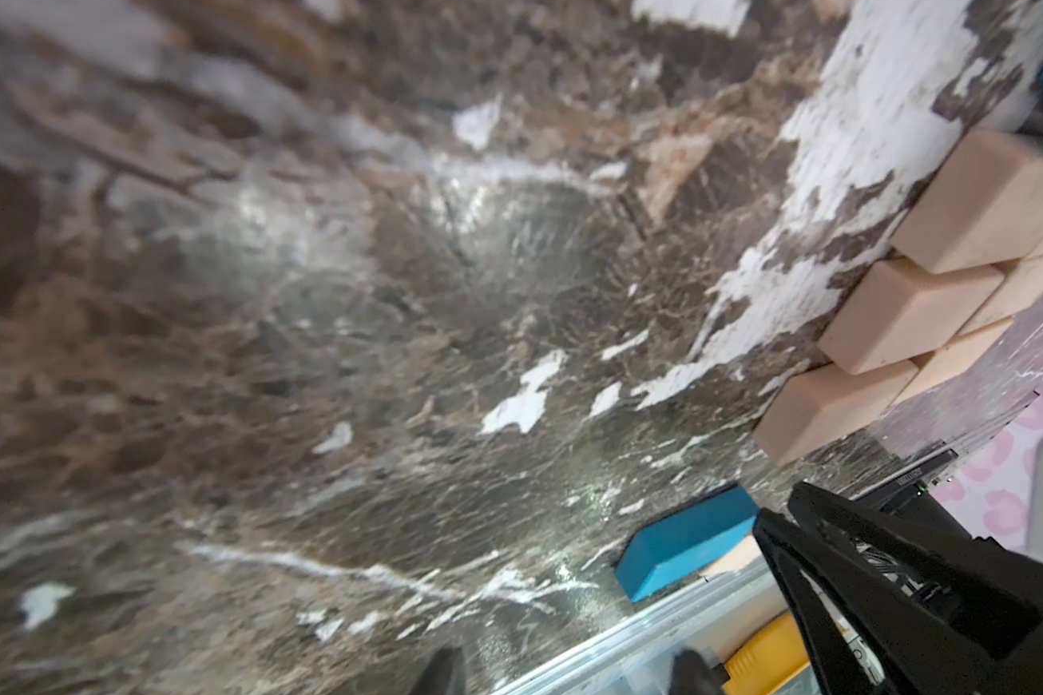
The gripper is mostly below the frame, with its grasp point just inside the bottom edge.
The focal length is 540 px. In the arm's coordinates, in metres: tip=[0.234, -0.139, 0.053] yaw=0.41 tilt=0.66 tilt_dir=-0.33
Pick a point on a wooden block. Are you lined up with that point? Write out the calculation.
Wooden block: pixel (914, 303)
Where the gripper would land if it went straight down: (471, 482)
Gap right in the picture ≈ 0.122 m
Gap up in the picture ≈ 0.006 m
Picture right, in the arm's axes = (cos(yaw), sin(yaw)) = (cos(0.41), sin(0.41)) = (0.917, 0.399)
Picture up, in the arm's axes = (-sin(yaw), cos(yaw)) = (-0.399, 0.917)
Move = gap right × picture right + gap up × picture up = 0.122 × (0.917, 0.399) + 0.006 × (-0.399, 0.917) = (0.109, 0.054) m
Target = tip + move = (0.234, -0.139) + (0.109, 0.054) = (0.343, -0.085) m
Distance to move = √(0.109² + 0.054²) = 0.122 m
Lined up (within 0.02 m)? 0.122 ≥ 0.02, so no
